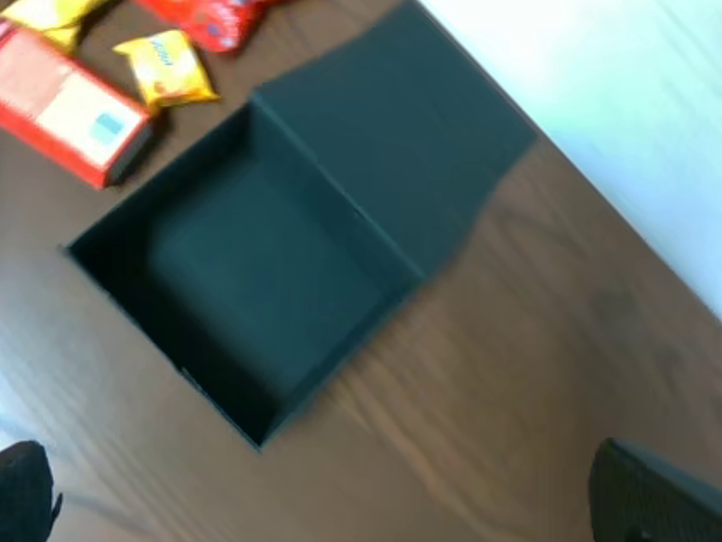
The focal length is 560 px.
Prompt: How far away from the viewer does the point at (578, 105) sit? No need to be exact.
Response: 57 cm

Prompt: which is nearer, the point at (443, 499) or the point at (76, 475)
Response: the point at (76, 475)

Prompt: Determine whether the point at (66, 2) is located at a distance greater than 100 cm from the camera. True or false?
Response: false

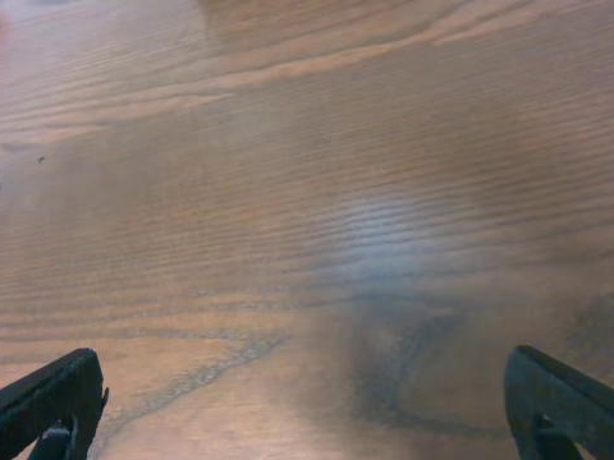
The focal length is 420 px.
Prompt: How far away from the viewer does the point at (146, 257) sit? No need to be exact.
Response: 24 cm

Prompt: which is nearer, the point at (384, 366) or the point at (209, 290)
Response: the point at (384, 366)

Prompt: Determine whether the point at (17, 125) is located at a distance greater than 20 cm from the camera. True or false?
Response: true

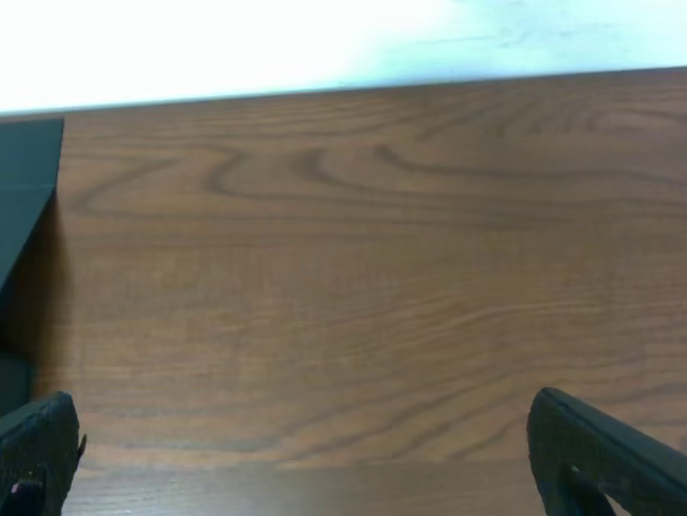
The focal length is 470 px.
Prompt: How far away from the viewer does the point at (221, 389) sit? No need to be exact.
Response: 39 cm

Prompt: which is nearer, the point at (236, 390) or the point at (32, 450)
Response: the point at (32, 450)

Prompt: Determine whether the point at (86, 257) is located at a distance greater than 80 cm from the camera. True or false?
Response: false

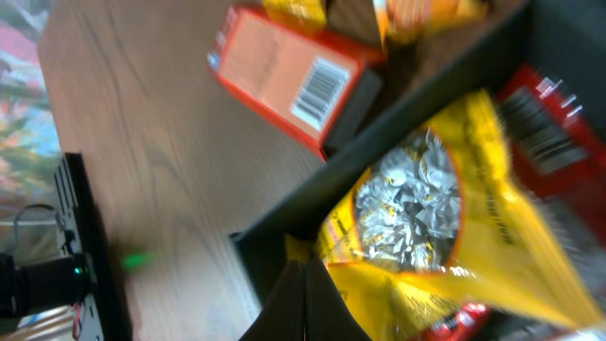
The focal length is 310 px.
Prompt: How far away from the viewer does the point at (284, 164) sit? No need to be exact.
Response: 27 cm

Prompt: which is nearer, the point at (561, 178) or the point at (89, 70)
Response: the point at (561, 178)

Prompt: Determine whether the point at (570, 152) is located at a distance greater than 7 cm from the camera. True or false?
Response: true

